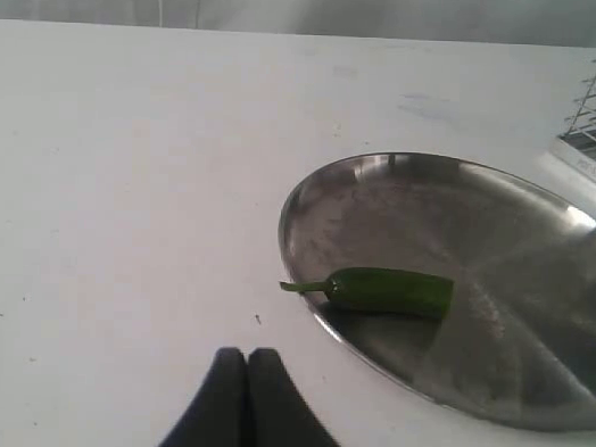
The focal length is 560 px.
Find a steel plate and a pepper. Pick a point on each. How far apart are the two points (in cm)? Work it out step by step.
Steel plate: pixel (515, 358), depth: about 31.8 cm
Pepper: pixel (356, 288), depth: about 32.1 cm
Difference in the image plane: about 9.7 cm
Depth difference = 32.1 - 31.8 = 0.3 cm
Straight-line distance = sqrt(difference in the image plane^2 + depth difference^2) = sqrt(9.7^2 + 0.3^2) = 9.7 cm
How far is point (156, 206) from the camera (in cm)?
39.4
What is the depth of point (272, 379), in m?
0.101
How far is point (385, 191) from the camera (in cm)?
44.6
